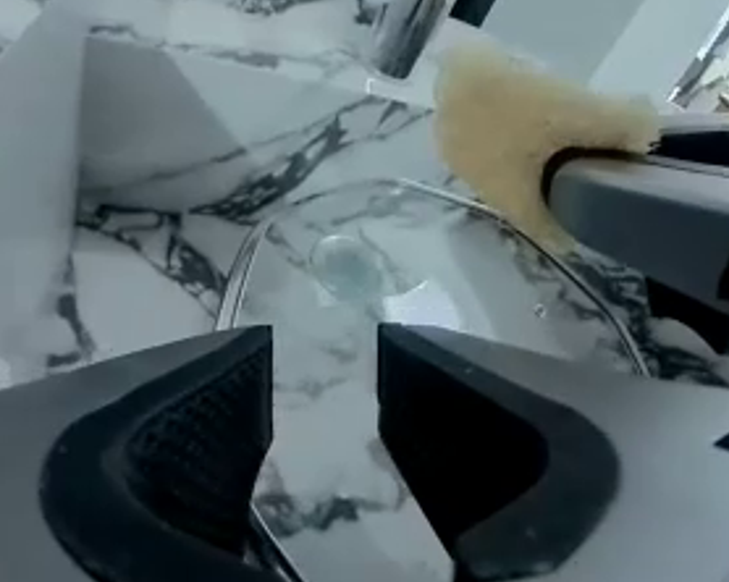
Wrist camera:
How far is pixel (281, 218) from me, looking through this camera (centimeters)? Answer in JSON.
Answer:
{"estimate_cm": 31}
Any idea how far pixel (405, 119) is from pixel (281, 218) (centimeters)? Answer in JSON.
Answer:
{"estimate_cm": 12}
Less than 70 centimetres between the lens and pixel (300, 302)? Answer in JSON.
Answer:
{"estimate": true}
